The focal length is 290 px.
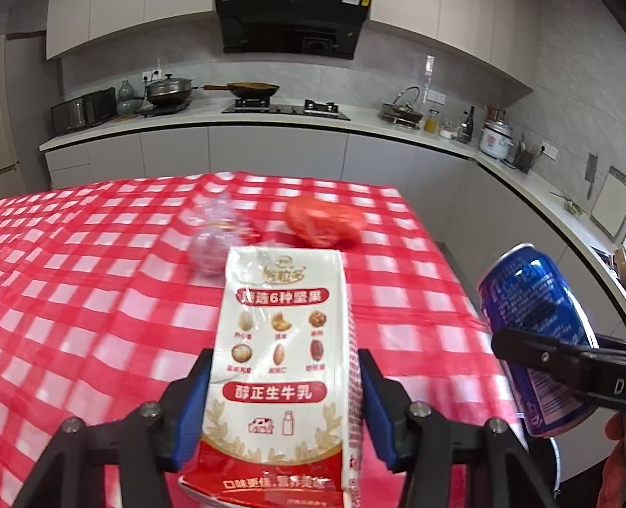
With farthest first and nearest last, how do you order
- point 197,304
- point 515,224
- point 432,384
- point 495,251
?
point 495,251 > point 515,224 > point 197,304 > point 432,384

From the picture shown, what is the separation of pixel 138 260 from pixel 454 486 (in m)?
0.389

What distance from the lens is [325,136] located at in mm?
1489

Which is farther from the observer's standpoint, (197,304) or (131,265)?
(131,265)

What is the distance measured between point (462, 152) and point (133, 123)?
2.045 metres

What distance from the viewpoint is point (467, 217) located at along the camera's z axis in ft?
5.502

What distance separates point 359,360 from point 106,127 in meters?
1.991

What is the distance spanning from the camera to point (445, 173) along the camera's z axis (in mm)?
1654

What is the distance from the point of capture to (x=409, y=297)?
29.5 cm

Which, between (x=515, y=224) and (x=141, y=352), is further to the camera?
(x=515, y=224)

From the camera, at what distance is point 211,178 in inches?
18.82

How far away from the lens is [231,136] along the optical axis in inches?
56.52

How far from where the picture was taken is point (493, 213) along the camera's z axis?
1424 millimetres

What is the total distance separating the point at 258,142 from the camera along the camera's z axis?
4.841 ft

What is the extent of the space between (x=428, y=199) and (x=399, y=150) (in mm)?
413

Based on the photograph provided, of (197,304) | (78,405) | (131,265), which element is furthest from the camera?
(131,265)

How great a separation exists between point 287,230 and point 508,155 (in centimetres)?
217.0

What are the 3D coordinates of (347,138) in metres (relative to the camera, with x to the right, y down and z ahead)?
(0.203, -0.655, 1.505)

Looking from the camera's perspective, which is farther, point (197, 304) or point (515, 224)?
point (515, 224)

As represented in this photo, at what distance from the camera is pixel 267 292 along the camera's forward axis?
0.356ft

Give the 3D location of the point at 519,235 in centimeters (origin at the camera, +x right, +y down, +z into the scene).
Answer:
(110.5, -12.9, 121.3)

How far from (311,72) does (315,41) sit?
0.843 feet

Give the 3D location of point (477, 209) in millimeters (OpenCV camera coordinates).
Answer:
(1048, -302, 1568)
